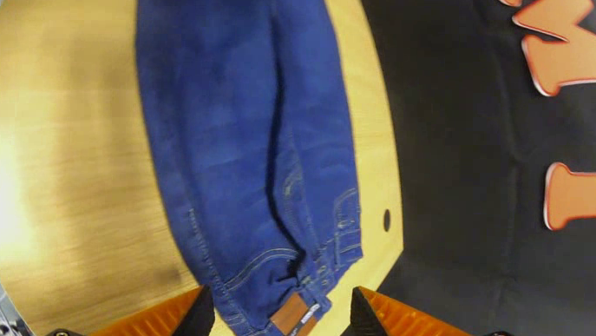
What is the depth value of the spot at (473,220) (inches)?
20.2
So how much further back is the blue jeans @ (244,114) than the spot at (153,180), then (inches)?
2.2
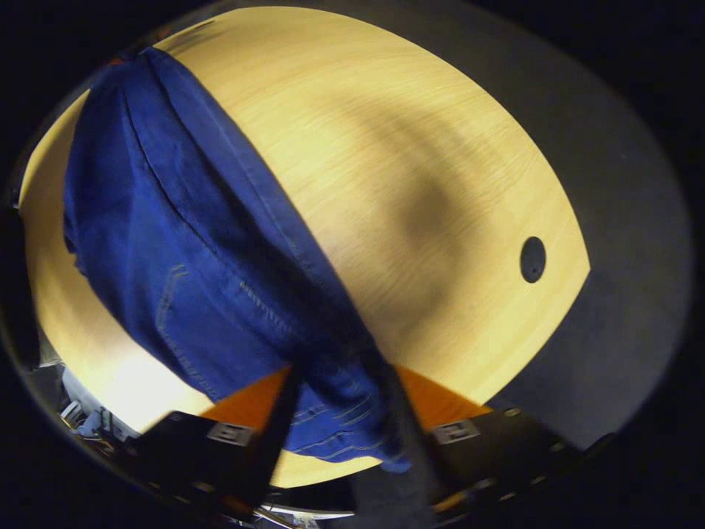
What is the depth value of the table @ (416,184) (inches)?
6.1
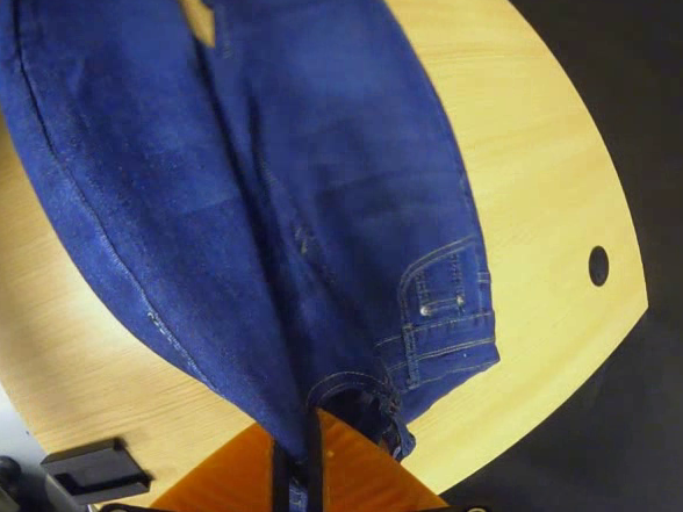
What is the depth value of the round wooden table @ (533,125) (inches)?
13.7
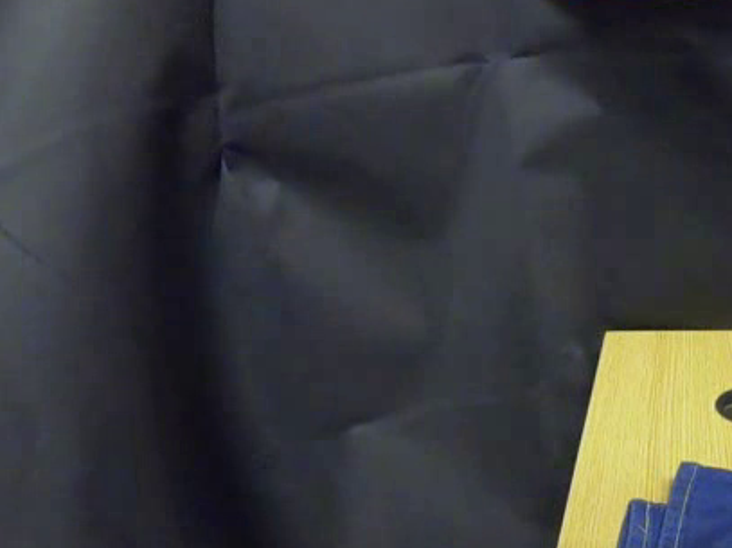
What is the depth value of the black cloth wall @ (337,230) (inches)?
23.1
